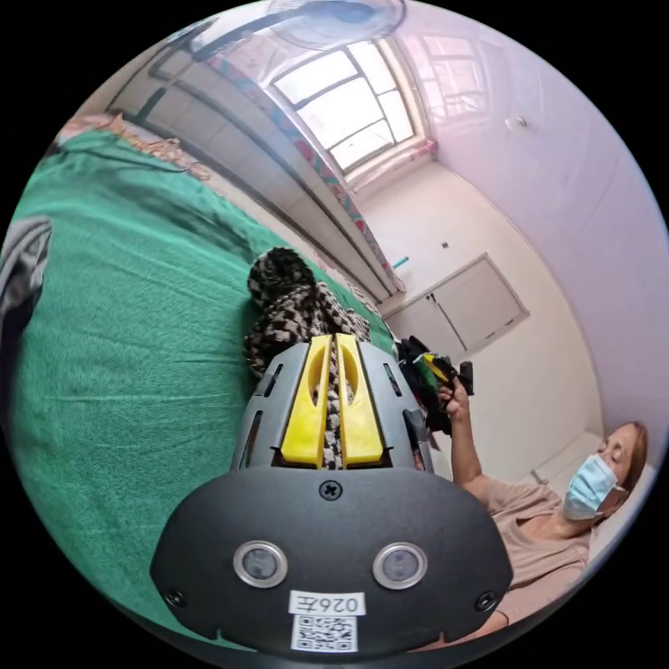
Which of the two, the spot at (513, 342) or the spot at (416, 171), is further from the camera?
spot at (416, 171)
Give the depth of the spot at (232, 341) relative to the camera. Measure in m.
0.26
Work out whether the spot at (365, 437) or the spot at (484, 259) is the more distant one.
spot at (484, 259)
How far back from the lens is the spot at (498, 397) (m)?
2.25
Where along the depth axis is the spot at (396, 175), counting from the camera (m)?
2.87
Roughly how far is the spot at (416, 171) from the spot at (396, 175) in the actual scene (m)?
0.49
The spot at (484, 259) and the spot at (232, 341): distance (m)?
3.51
